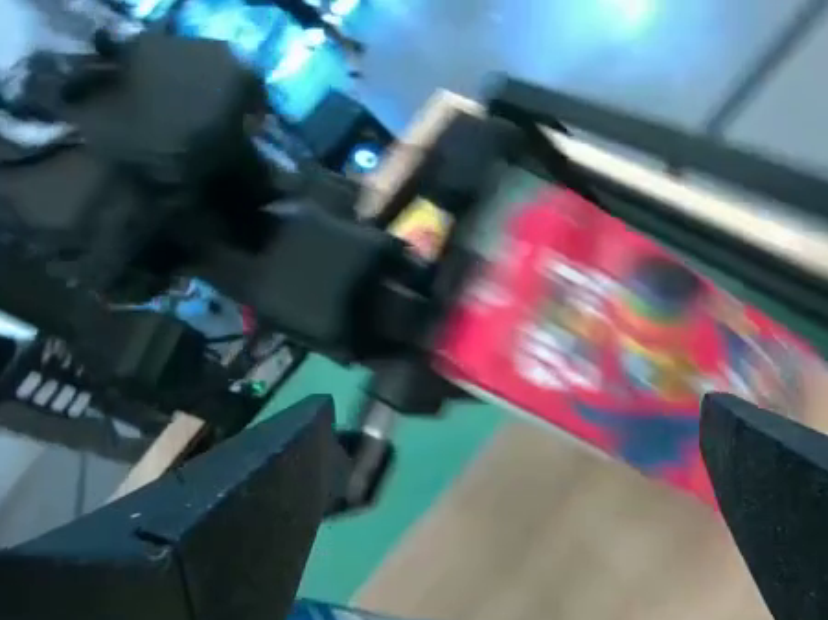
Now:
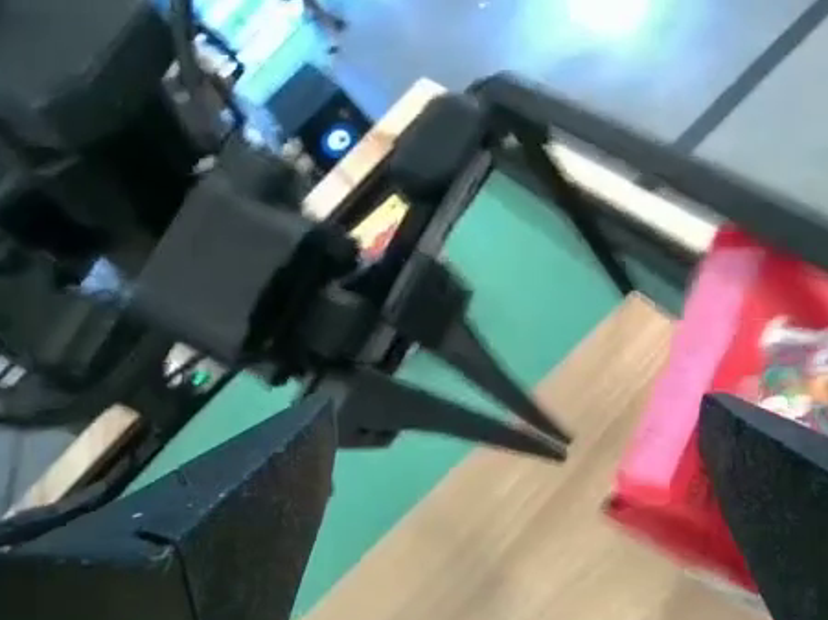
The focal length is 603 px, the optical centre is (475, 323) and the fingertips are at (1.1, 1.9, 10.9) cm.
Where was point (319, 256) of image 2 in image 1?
[381, 258]
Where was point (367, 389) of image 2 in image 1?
[424, 367]
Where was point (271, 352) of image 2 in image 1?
[346, 341]
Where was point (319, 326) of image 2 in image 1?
[387, 316]
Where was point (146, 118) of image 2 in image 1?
[237, 154]
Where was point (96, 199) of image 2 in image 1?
[198, 223]
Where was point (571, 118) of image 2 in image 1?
[587, 116]
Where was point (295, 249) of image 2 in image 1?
[372, 254]
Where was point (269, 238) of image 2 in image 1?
[353, 246]
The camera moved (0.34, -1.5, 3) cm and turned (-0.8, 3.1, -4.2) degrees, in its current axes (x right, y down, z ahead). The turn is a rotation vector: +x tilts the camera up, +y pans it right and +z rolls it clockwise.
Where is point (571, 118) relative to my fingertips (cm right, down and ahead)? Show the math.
In image 1: (587, 116)
Lens distortion: small
Corrected for the turn = (587, 116) rotated by (0.8, -3.1, 4.2) degrees = (569, 116)
Shift in x = 569 − 571 = -2 px, too small to triangulate
Estimated depth ≈ 18.3 cm
Right of the camera = (x − centre x) × depth / focal length = (571 − 475) × 18.3 / 603 = 2.9 cm
Down from the camera = (y − centre y) × depth / focal length = (118 − 323) × 18.3 / 603 = -6.2 cm
Offset = (right, down, depth) − fingertips = (2.9, -6.2, 18.3) − (1.1, 1.9, 10.9) = (1.8, -8.1, 7.4) cm
Between the fingers? no
